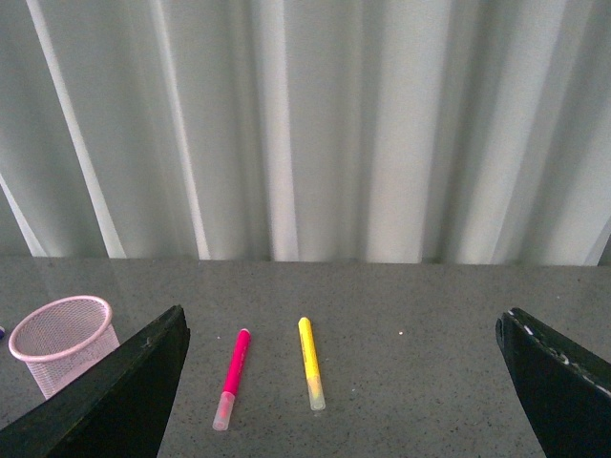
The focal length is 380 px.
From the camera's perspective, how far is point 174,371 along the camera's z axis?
91 millimetres

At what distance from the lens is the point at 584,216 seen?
59.0cm

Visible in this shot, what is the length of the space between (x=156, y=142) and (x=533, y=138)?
0.56 metres

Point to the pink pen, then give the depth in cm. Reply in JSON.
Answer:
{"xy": [231, 377], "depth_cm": 42.8}

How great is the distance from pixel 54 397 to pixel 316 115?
0.51 meters

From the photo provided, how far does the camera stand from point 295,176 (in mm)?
568

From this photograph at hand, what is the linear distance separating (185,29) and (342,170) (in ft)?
0.96

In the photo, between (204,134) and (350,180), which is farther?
(350,180)

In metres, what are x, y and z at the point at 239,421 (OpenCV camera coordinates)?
(-0.069, 0.194, 0.390)

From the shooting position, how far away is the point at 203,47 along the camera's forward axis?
50.3 centimetres

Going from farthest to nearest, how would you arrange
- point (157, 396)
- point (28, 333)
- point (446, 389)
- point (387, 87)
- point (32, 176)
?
point (32, 176), point (387, 87), point (446, 389), point (28, 333), point (157, 396)

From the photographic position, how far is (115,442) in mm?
70

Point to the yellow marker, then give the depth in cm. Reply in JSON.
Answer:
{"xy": [309, 361], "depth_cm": 44.5}

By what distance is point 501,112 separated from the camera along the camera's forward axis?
518 millimetres

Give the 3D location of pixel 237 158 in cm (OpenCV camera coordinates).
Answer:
(-10.9, -11.8, 59.8)

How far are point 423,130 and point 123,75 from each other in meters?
0.43

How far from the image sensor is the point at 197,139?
0.55m

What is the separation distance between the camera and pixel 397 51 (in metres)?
0.49

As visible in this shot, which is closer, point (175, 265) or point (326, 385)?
point (326, 385)
